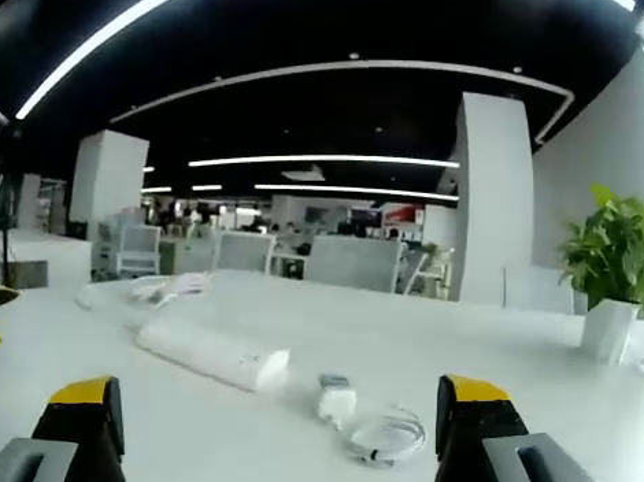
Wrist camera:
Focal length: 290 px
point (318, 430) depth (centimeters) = 24
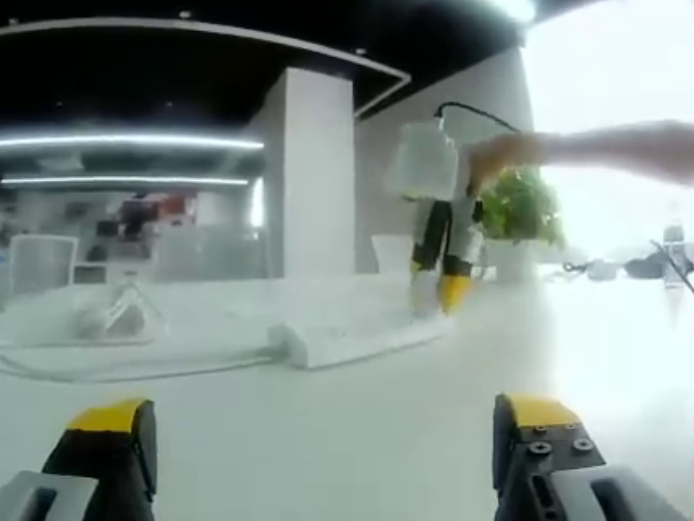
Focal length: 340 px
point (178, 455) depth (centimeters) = 14
